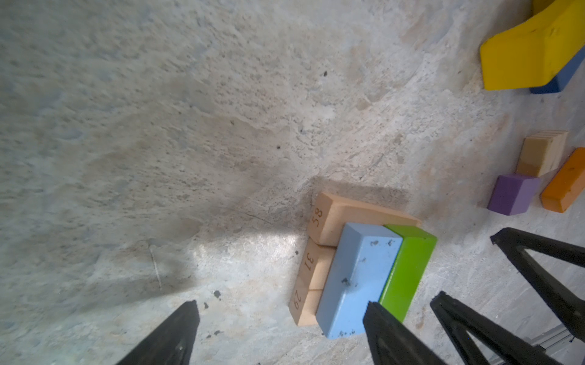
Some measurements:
TCP lateral offset to the green bar seen at (x=419, y=242): Right: 7.8 cm.
offset from gripper axis to the yellow block seen at (x=525, y=55): Right: 13.5 cm, up: 10.1 cm.
range to the light-blue bar seen at (x=368, y=247) from gripper tips: 5.2 cm.
the tan block seen at (x=317, y=256) L-R distance from jaws: Right: 2.1 cm.
the tan block seen at (x=317, y=256) depth: 11.3 cm.
TCP to the yellow block seen at (x=525, y=55) along tool axis: 6.9 cm.
